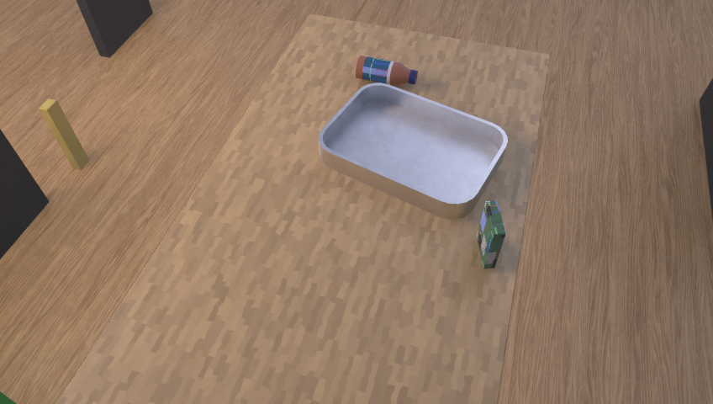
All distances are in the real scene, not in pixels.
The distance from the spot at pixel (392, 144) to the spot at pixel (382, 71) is 186 mm.
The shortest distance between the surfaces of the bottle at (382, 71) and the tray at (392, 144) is 36 mm.
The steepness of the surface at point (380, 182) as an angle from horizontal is 90 degrees.
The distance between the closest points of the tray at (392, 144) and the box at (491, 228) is 45 mm.
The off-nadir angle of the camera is 40 degrees.
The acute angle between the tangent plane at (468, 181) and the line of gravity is 90 degrees.
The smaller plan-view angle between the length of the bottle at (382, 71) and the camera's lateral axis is 18 degrees.
